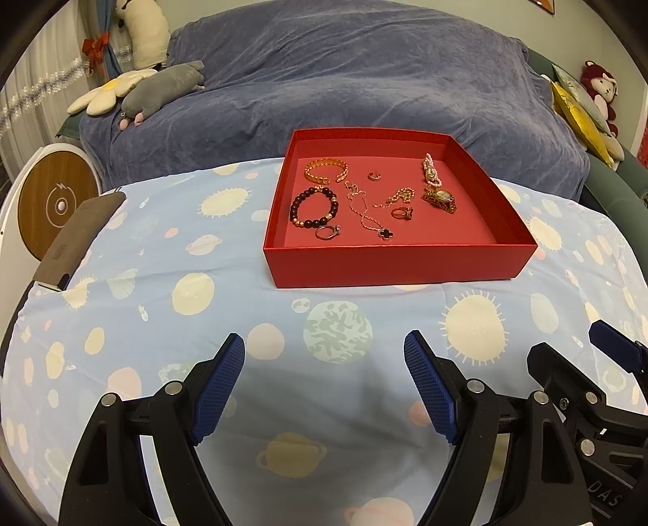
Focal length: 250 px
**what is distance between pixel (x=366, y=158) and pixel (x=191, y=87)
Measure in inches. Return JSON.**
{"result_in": 42.3}

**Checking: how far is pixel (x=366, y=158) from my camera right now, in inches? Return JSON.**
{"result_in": 13.6}

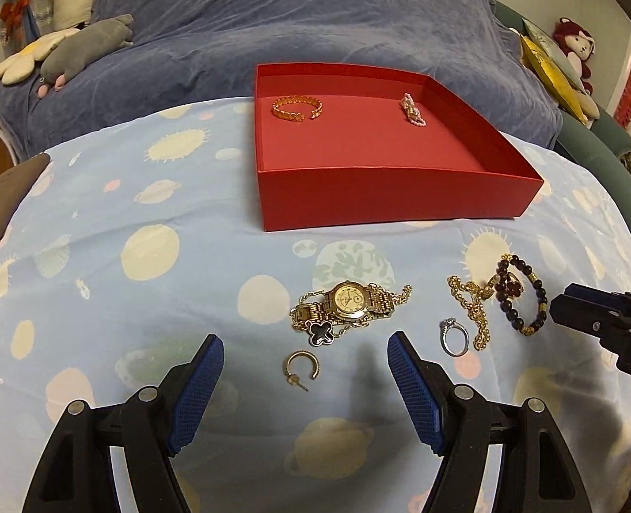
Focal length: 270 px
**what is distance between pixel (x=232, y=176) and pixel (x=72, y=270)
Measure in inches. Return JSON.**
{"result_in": 5.9}

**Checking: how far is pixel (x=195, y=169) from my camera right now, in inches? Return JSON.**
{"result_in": 8.4}

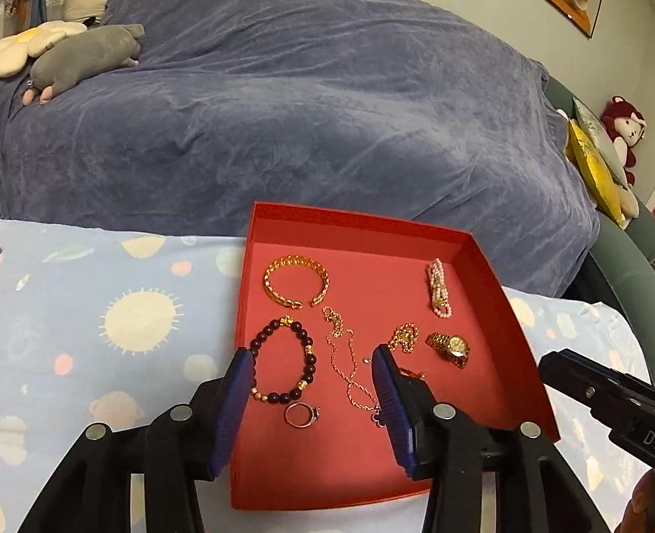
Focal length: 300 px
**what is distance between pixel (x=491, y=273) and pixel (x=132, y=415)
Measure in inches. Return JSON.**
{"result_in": 13.4}

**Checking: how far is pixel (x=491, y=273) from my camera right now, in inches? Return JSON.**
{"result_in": 11.0}

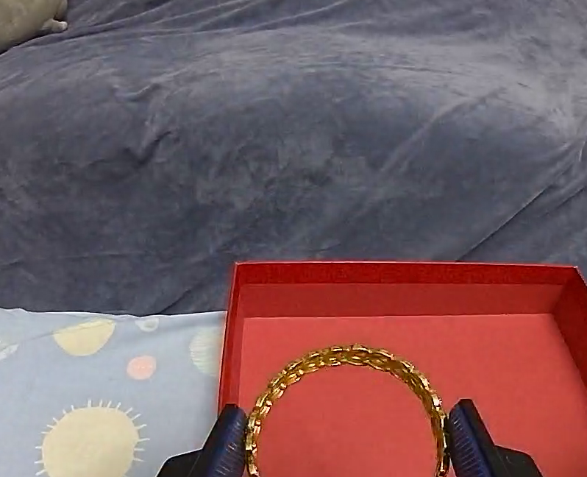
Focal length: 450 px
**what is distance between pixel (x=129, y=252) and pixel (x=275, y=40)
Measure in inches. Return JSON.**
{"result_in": 18.2}

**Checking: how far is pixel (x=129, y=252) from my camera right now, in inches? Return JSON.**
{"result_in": 29.9}

